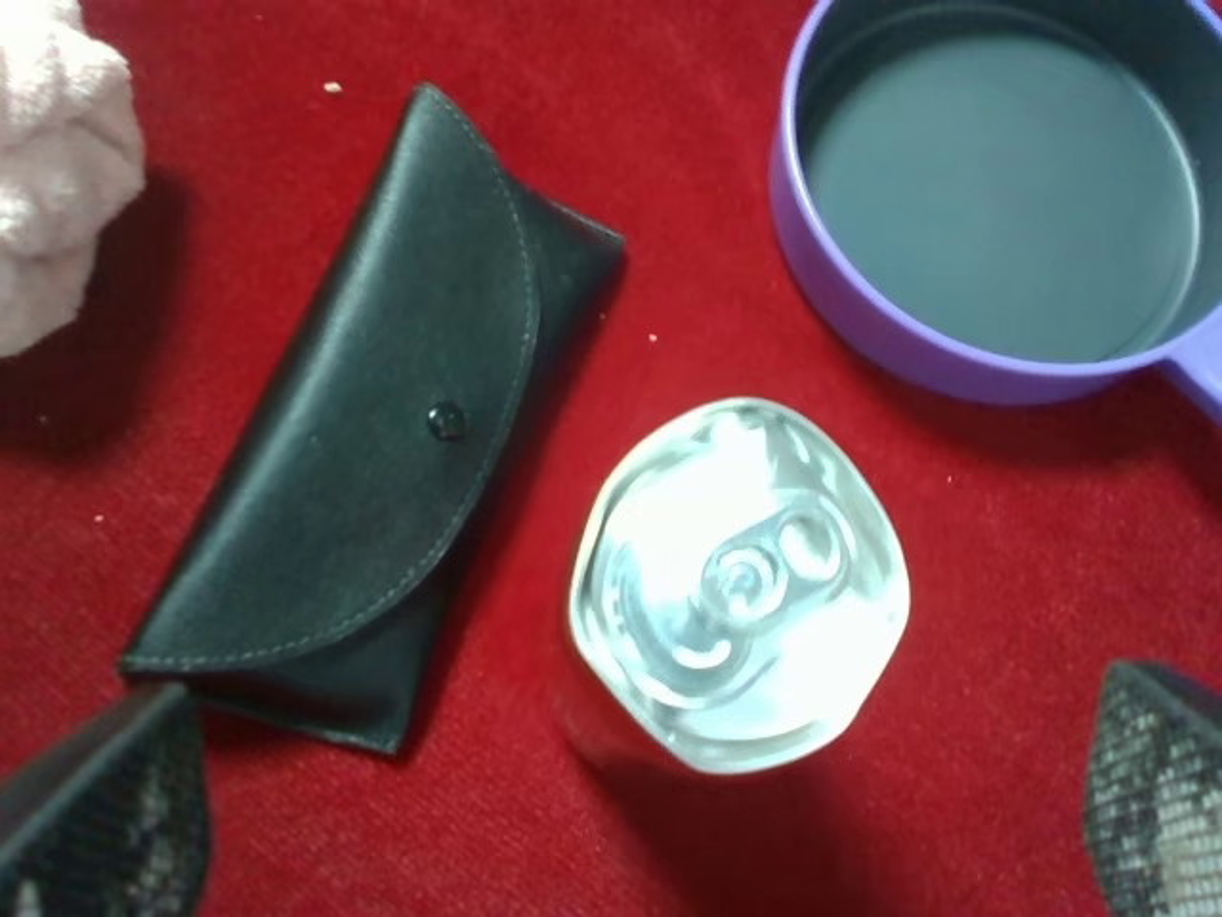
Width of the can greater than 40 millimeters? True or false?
true
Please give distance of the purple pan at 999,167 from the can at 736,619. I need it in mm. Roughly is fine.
250 millimeters
